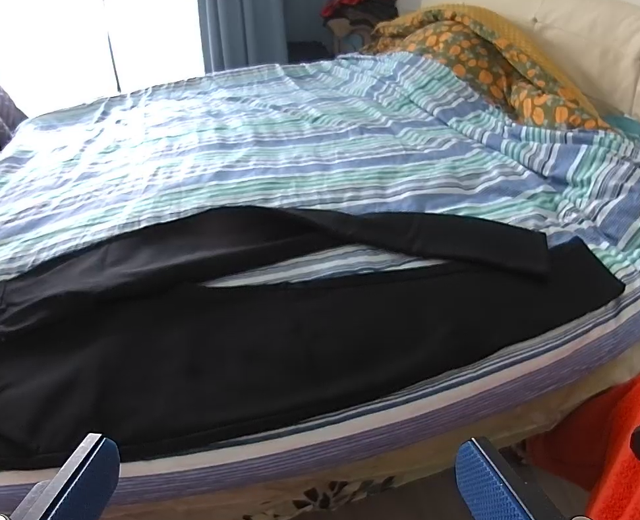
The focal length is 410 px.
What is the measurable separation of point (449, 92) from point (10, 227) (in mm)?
1205

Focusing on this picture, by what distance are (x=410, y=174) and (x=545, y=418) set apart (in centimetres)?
52.8

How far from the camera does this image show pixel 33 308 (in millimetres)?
447

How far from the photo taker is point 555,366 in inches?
17.05

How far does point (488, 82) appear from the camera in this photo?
111.7cm

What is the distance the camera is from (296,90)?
4.589 ft

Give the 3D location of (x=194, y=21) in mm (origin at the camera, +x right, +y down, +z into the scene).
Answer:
(-778, -1634, 2310)

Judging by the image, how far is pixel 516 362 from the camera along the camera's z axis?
417 millimetres

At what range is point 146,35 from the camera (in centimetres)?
230.9

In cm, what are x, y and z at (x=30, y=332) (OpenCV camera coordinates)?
(-37.4, 8.1, 42.7)

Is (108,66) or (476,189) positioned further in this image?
(108,66)

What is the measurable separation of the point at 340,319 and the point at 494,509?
37.8 centimetres

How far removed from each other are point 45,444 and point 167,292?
0.245 m

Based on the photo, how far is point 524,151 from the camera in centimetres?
85.9

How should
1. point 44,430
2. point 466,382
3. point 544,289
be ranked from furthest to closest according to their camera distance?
1. point 544,289
2. point 466,382
3. point 44,430

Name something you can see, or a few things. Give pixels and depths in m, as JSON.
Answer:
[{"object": "striped bed", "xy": [290, 150], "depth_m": 0.935}, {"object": "bunched orange patterned blanket", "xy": [488, 45], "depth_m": 1.141}]

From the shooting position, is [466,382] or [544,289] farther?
[544,289]

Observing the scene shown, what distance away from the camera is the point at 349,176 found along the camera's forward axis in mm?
805
